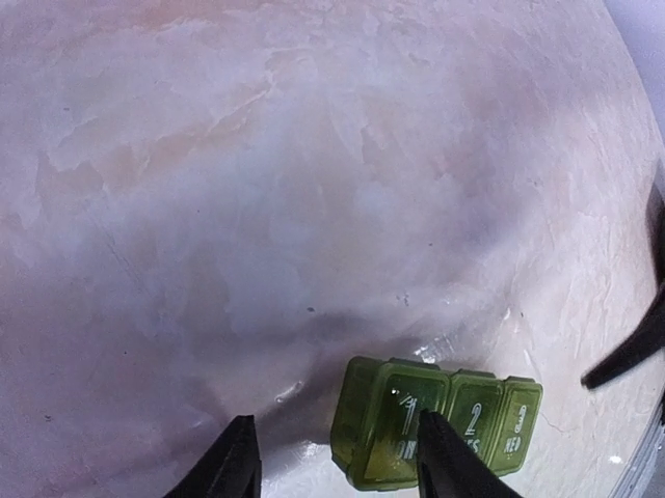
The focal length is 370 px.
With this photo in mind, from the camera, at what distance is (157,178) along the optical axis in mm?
98

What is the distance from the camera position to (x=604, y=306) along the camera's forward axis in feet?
0.68

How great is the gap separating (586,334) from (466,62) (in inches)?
7.10

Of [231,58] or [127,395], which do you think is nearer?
[127,395]

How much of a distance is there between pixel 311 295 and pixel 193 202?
46 millimetres

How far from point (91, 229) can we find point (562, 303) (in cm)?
22.3

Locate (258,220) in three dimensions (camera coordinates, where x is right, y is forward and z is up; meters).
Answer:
(-0.023, 0.111, 0.009)

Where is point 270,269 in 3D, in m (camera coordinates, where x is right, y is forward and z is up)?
(-0.019, 0.111, -0.006)

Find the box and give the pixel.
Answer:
(457,415)

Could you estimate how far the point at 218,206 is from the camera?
0.347ft

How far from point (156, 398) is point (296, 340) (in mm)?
47

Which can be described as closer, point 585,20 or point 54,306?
point 54,306

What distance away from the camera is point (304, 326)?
114 mm

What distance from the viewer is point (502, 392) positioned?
117 mm

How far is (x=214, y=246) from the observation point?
0.342 ft

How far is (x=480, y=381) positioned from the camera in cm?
11.3

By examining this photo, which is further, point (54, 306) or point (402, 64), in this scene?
point (402, 64)

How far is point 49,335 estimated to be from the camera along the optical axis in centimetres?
8.0
